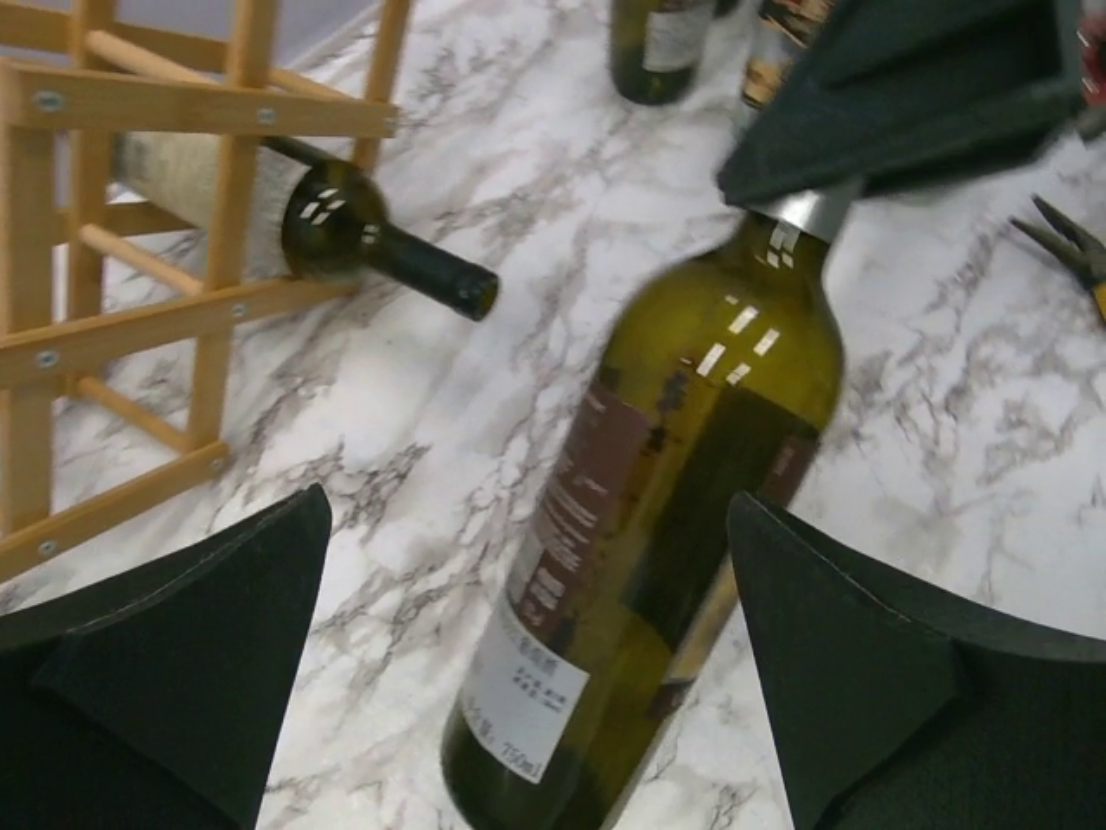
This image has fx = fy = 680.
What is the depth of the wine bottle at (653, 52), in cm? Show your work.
True size ≈ 6.9 cm
Edges: (609, 52), (702, 52)
Size in the image = 702 - 609 = 93 px
Depth = focal length * true size / size in the image = 680 * 6.9 / 93 = 50.5 cm
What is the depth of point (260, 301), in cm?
38.7
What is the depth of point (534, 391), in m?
0.444
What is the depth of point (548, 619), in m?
0.204
